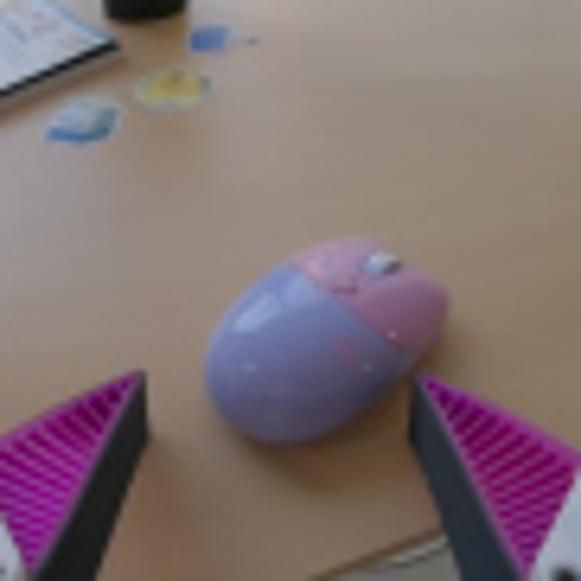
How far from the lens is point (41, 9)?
0.42 m

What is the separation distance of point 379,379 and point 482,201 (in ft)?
0.47

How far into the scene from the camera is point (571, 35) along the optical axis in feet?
1.45

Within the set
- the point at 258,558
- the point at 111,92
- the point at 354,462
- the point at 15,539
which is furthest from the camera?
the point at 111,92

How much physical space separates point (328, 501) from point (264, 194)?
0.529ft

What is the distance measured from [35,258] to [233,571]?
172 millimetres

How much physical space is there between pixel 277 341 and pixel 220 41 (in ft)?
1.01

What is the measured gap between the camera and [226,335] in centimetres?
19.5

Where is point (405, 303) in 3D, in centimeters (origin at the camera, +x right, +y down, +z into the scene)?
(4.1, 0.5, 20.0)

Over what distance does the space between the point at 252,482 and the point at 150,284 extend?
0.10 meters

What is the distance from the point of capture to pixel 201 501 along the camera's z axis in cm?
18.4

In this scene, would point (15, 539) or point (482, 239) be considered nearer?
point (15, 539)

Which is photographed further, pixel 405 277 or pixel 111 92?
pixel 111 92

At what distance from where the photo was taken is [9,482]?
100 millimetres

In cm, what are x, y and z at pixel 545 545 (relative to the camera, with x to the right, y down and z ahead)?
(4.4, 4.7, 8.2)

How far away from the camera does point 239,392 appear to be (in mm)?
184

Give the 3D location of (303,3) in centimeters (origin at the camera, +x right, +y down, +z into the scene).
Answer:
(1.3, -25.8, 45.8)

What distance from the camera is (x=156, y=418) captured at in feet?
0.67

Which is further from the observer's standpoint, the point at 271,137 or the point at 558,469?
the point at 271,137

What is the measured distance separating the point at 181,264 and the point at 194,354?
0.162 ft

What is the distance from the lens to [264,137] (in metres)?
0.32

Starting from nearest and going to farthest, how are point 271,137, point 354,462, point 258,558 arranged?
point 258,558 → point 354,462 → point 271,137

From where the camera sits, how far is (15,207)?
274 mm
